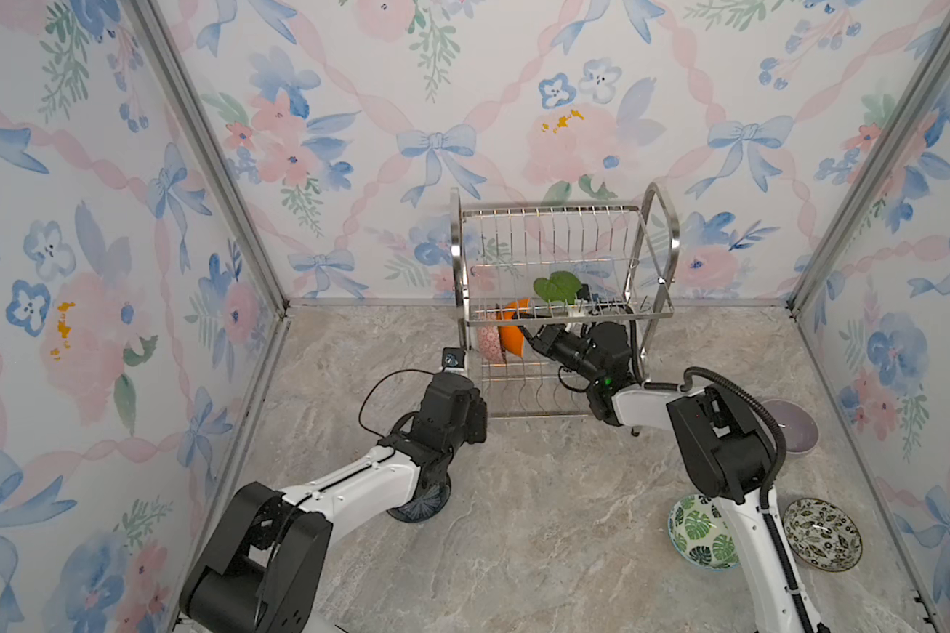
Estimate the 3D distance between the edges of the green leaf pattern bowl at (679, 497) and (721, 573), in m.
0.129
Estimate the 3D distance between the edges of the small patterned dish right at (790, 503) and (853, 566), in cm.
12.1
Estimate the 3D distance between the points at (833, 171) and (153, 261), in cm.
119.1
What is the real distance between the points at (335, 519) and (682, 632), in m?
0.582
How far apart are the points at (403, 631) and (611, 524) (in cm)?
36.7
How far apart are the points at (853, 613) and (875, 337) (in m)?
0.500
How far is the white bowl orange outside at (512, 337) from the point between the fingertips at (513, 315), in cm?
4.1
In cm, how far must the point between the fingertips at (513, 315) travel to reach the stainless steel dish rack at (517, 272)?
23.9
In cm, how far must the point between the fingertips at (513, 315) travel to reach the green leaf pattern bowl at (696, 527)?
48.0
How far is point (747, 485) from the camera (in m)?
0.654
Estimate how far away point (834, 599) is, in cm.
83.7
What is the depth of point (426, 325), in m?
1.194
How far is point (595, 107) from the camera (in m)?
0.936
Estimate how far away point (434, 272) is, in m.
1.201
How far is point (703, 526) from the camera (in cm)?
89.6
